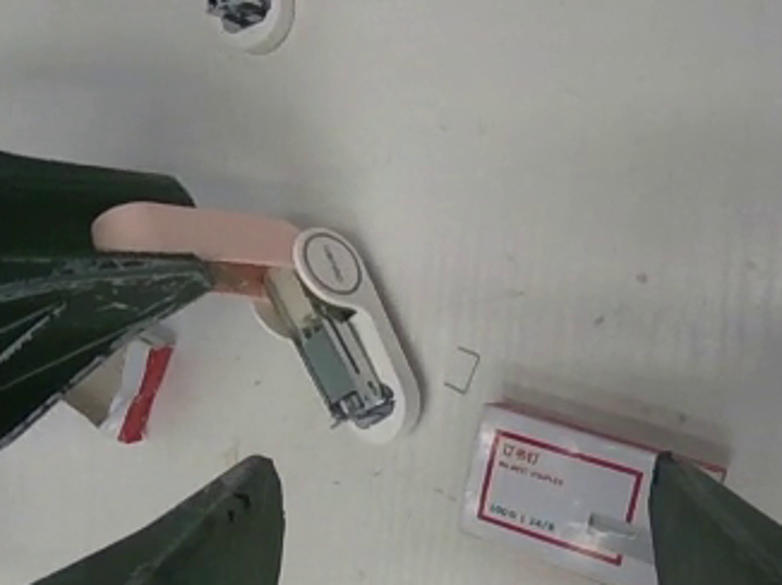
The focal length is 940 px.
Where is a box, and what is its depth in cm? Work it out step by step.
Pixel: (581, 490)
Edges: (554, 562), (592, 433)
Size in the image = sqrt((592 - 554)^2 + (562 - 433)^2) = 134 px
Physical size ≈ 3.7 cm
Distance = focal length * physical size / size in the image = 940 * 3.7 / 134 = 26.0 cm
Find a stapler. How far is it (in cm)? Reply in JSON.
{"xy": [334, 339], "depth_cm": 27.6}
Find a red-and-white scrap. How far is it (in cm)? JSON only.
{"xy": [137, 382], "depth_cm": 32.3}
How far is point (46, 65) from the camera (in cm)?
35.0
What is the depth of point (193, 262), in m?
0.24
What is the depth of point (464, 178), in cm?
27.8
